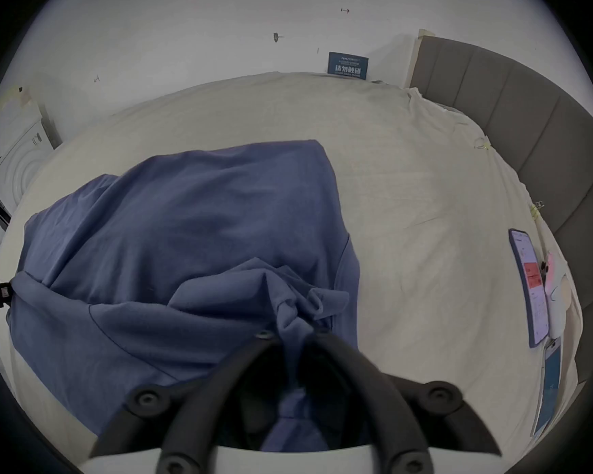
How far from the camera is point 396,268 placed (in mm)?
138

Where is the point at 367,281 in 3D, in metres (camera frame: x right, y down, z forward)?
(0.052, 0.033, 0.133)

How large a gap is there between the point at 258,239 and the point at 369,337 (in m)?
0.10

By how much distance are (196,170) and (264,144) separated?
0.08 meters

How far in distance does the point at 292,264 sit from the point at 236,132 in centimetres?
22.3

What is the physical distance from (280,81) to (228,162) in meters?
0.51

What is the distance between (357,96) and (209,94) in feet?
1.31

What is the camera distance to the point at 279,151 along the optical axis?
187 mm

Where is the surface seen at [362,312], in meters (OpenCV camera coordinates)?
(0.045, 0.052, 0.121)

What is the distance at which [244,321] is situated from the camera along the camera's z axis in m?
0.11

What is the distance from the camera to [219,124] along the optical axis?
264 mm

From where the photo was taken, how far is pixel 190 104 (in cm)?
36.3

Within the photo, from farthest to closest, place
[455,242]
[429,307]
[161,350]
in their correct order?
[455,242] → [429,307] → [161,350]

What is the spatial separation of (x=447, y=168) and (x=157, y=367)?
1.267ft

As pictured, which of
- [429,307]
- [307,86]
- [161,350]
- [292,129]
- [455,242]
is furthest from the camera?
[307,86]

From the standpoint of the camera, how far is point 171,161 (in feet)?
0.57

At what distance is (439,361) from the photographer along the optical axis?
9.8cm

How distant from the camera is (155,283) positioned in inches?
4.53

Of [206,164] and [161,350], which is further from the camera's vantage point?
[206,164]

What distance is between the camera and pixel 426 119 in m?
0.32

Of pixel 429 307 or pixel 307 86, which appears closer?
pixel 429 307

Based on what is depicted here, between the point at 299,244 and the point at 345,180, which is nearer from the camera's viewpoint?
the point at 299,244

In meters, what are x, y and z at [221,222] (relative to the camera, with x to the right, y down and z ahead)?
(-0.057, -0.011, 0.140)
